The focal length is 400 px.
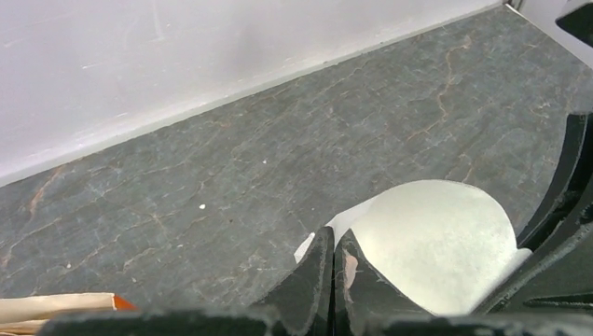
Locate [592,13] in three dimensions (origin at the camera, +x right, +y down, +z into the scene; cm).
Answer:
(11.6, -6.1, 14.8)

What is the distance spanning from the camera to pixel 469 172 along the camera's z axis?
51.2 centimetres

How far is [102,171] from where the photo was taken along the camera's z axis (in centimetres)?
55.4

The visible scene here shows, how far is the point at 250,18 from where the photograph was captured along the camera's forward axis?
0.562 m

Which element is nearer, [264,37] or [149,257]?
[149,257]

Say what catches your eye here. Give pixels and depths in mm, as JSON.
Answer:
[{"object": "filter", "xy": [442, 241], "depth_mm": 161}]

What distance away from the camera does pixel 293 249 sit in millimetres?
469

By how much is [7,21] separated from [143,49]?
131 millimetres

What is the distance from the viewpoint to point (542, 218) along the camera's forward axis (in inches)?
6.77

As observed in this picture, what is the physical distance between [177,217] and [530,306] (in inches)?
16.69

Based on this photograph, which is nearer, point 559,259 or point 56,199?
point 559,259

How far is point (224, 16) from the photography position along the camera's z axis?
1.791ft

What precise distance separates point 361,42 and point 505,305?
57.0 cm

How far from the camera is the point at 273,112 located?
1.949 feet

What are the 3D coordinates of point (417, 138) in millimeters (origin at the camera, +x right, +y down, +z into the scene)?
(169, -41, 550)

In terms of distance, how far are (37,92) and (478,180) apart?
554 mm

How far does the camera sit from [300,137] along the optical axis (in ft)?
1.852

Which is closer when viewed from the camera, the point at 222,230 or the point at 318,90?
the point at 222,230
